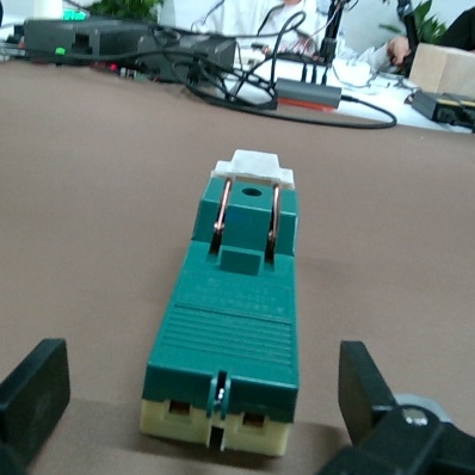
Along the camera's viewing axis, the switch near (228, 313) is 6 inches out.
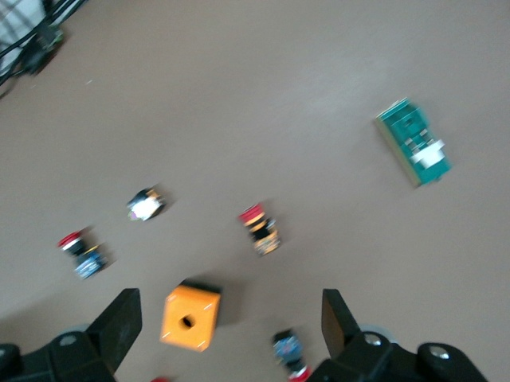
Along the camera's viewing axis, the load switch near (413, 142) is 17 inches out.
